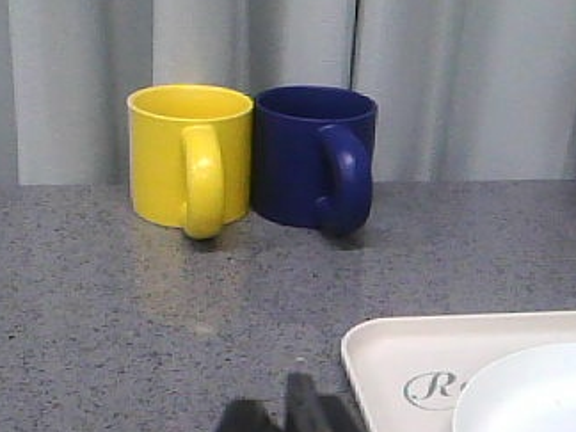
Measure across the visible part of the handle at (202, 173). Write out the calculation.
Actual size ≈ 7.4 cm
Endpoints: (202, 125), (204, 237)
Size in pixels = √((204 − 202)² + (237 − 125)²) = 112 px
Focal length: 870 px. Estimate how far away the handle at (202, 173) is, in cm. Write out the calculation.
Distance from the camera = focal length × actual size / size in pixels = 870 × 7.4 / 112 = 57.5 cm
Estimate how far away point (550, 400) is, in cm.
44.0
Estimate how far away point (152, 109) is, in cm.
64.1
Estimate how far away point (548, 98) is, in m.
0.70
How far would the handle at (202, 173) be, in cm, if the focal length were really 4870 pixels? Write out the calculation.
Distance from the camera = focal length × actual size / size in pixels = 4870 × 7.4 / 112 = 321.8 cm
